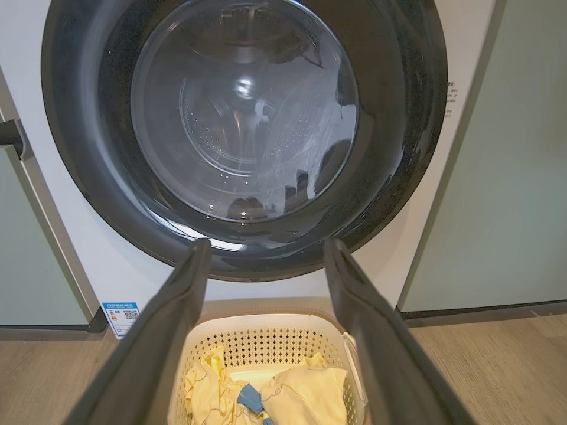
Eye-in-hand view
Prompt: Calculate the distance from the basket near (270, 339) to point (29, 179). Answer in a sentence.
Response: The distance is about 480 millimeters.

Prompt: Camera-to-door near (400, 177) range? Answer in a sentence.
Response: Its depth is about 388 millimeters.

Prompt: Okay, point (294, 356) versus point (29, 179): which one's closer to the camera? Answer in a sentence.
Response: Point (29, 179) is the nearer one.

